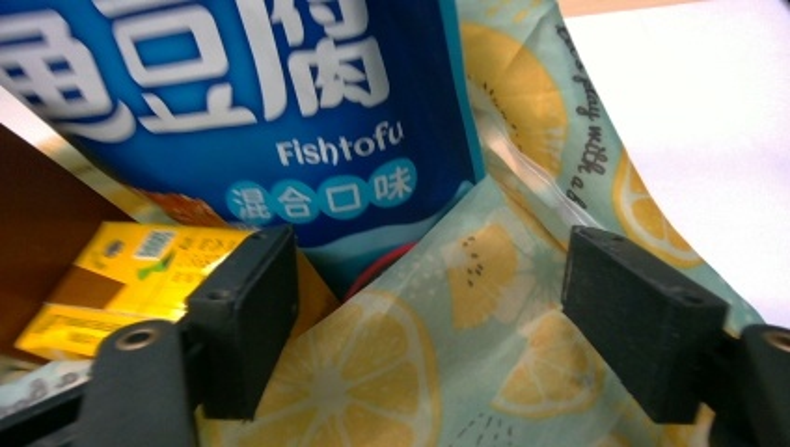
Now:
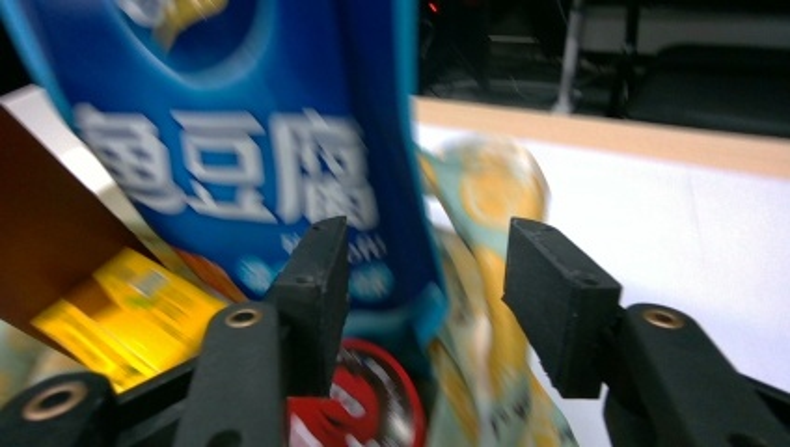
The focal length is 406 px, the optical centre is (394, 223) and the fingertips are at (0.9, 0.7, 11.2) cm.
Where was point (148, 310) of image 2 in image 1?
[164, 271]
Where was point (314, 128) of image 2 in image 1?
out of view
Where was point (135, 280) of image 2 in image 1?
[132, 249]
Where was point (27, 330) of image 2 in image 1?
[13, 355]
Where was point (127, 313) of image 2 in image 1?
[136, 285]
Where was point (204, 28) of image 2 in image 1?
out of view
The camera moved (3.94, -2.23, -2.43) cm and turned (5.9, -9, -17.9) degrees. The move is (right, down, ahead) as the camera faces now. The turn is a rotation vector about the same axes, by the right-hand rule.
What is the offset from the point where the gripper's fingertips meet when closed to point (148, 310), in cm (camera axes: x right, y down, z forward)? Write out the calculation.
Same point in image 1: (164, 271)
Lens distortion: small
With the camera's turn undone = (164, 271) rotated by (-5.9, 9, 17.9) degrees = (230, 249)
Disparity in x = 230 - 148 = 82 px
Pixels from centre = 230 - 394 = -164 px
Depth = (focal length * move right - pixels from centre * move ahead) / disparity = (406 * 3.94 - (-164) * (-2.43)) / 82 = (1599.64 - 398.52) / 82 = 1201.12 / 82 = 14.6 cm
Right of the camera = (x - centre x) * depth / focal length = (148 - 394) * 14.6 / 406 = -8.8 cm
Down from the camera = (y - centre y) * depth / focal length = (310 - 223) * 14.6 / 406 = 3.1 cm
From the fingertips = (right, down, depth) - fingertips = (-8.8, 3.1, 14.6) - (0.9, 0.7, 11.2) = (-9.7, 2.4, 3.4) cm
Is that point where the fingertips would close? no
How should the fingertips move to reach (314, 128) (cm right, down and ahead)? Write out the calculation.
Same point in image 1: out of view, so can't triangulate
Depth by eye ≈ 13.1 cm
Right of the camera = (x - centre x) * depth / focal length = (314 - 394) * 13.1 / 406 = -2.6 cm
Down from the camera = (y - centre y) * depth / focal length = (128 - 223) * 13.1 / 406 = -3.1 cm
From the fingertips = (right, down, depth) - fingertips = (-2.6, -3.1, 13.1) - (0.9, 0.7, 11.2) = (-3.5, -3.8, 1.9) cm
Is that point where the fingertips would close? no
